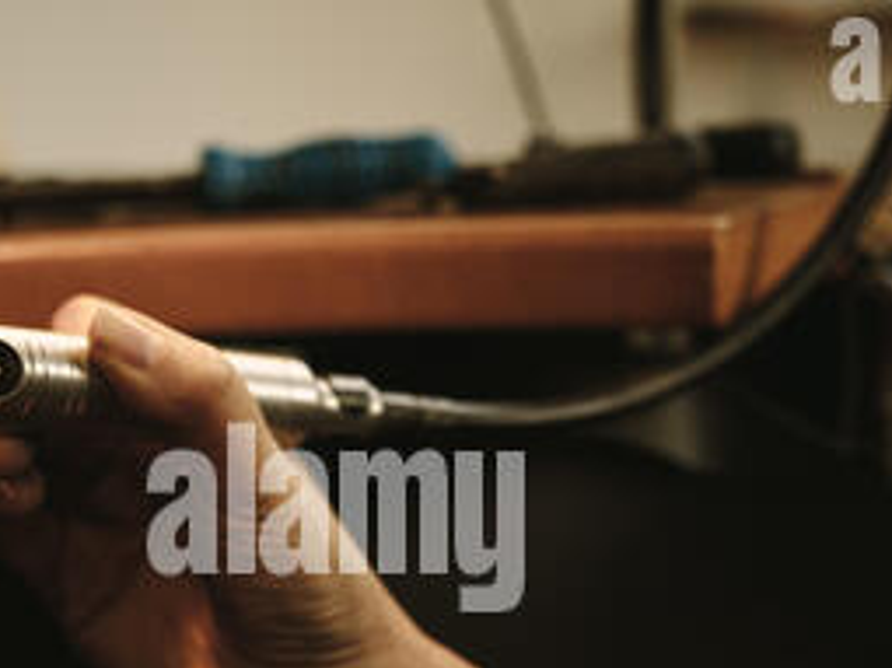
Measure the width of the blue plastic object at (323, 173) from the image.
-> 2.7 cm
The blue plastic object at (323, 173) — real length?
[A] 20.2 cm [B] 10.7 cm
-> [B] 10.7 cm
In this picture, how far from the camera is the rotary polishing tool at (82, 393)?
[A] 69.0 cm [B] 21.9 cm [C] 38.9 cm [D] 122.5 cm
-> [A] 69.0 cm
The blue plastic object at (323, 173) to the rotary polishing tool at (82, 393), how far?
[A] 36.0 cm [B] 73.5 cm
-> [A] 36.0 cm
